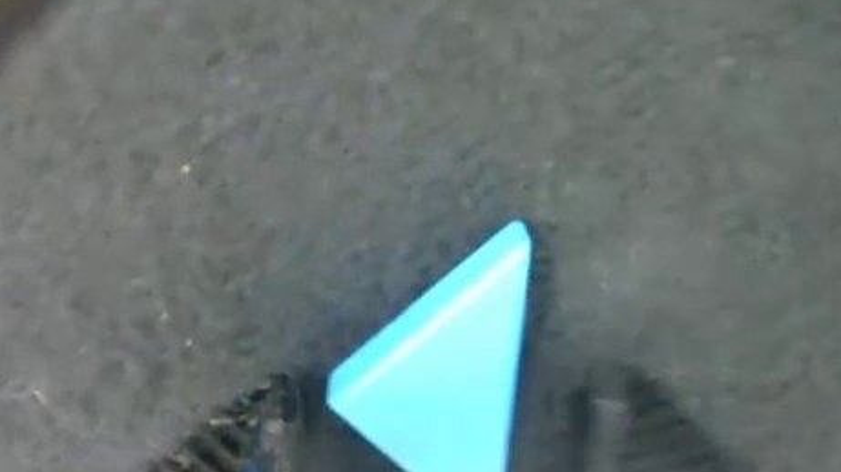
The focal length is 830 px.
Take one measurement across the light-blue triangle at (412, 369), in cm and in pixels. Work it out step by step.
Real size ≈ 2.5 cm
Endpoints: (341, 361), (517, 383)
Apparent size = √((517 - 341)² + (383 - 361)²) = 177 px
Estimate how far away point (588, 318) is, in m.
0.114
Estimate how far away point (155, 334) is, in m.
0.115
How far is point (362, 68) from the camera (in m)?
0.099
